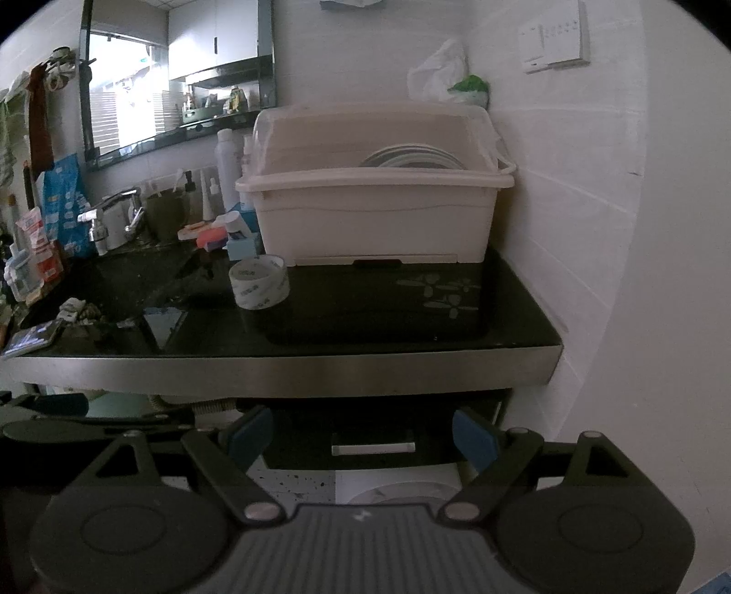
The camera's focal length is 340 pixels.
distance the black counter @ <525, 320> to the white bar handle @ <373, 449>: 32.3cm
viewer distance to the black counter @ <525, 320>: 41.7cm
point <553, 74> vs the white bar handle @ <373, 449> nearer: Point <553, 74>
point <553, 74> / point <189, 249> distance: 73.8cm
point <634, 145> depth: 20.4cm
depth reading for point <118, 272>: 59.8cm
